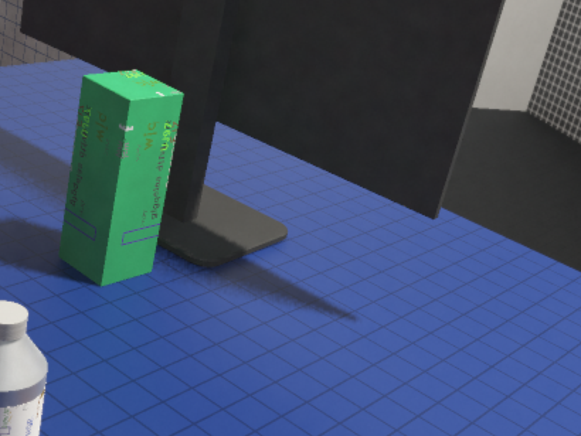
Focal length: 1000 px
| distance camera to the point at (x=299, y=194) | 133.5 cm |
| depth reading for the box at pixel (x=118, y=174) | 94.6 cm |
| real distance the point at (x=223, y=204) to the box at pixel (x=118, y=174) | 29.1 cm |
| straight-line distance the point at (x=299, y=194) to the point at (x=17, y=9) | 156.3 cm |
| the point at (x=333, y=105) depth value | 103.3 cm |
